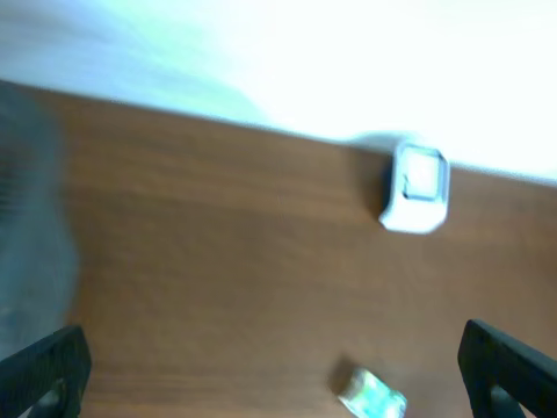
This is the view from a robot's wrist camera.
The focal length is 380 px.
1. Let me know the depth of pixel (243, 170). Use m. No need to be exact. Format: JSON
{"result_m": 0.61}
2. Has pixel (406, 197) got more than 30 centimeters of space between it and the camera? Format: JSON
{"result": true}
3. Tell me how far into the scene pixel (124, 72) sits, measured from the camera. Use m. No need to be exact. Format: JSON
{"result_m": 0.54}
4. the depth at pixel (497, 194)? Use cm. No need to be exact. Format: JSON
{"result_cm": 72}
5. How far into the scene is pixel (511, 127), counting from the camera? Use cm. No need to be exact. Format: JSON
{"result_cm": 62}
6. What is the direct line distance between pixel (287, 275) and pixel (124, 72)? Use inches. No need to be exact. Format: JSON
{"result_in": 15}
